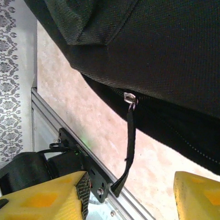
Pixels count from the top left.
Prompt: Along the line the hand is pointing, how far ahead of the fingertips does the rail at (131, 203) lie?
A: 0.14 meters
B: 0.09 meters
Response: A

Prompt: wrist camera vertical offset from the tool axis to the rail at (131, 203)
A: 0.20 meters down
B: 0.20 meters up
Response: A

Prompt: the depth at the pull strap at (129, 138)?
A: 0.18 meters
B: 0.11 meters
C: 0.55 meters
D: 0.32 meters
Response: B

